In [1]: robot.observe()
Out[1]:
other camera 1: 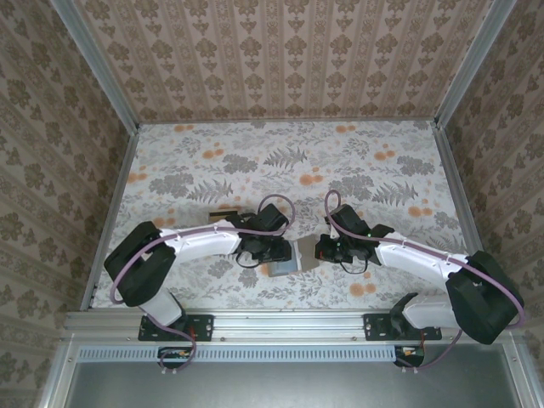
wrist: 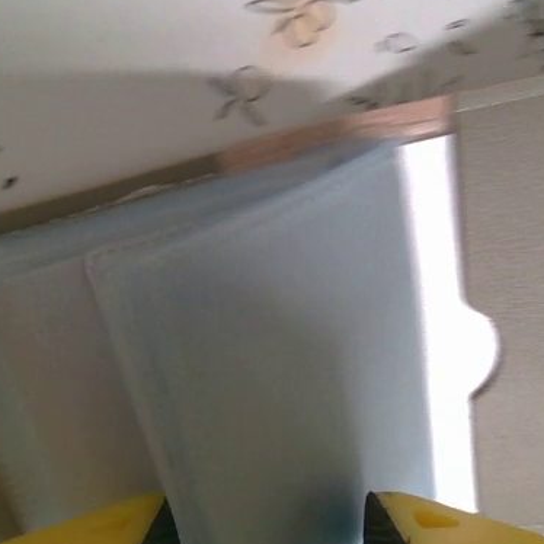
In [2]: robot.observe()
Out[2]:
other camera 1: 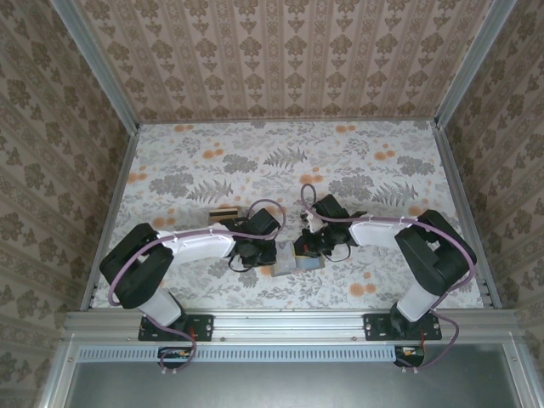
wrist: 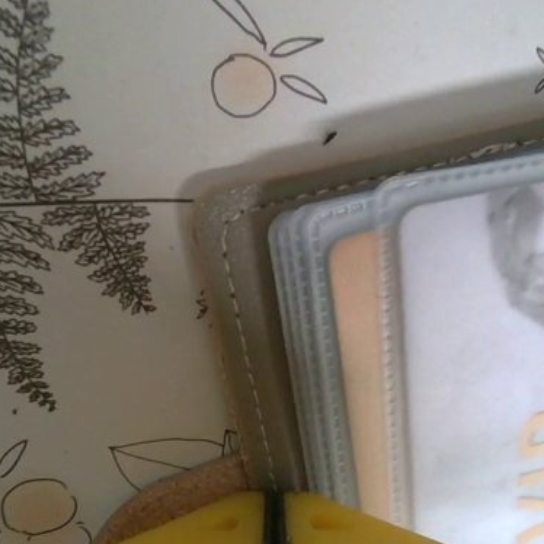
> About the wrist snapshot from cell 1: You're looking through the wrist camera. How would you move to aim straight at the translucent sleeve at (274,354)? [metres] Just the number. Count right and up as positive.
[0.000, 0.025]
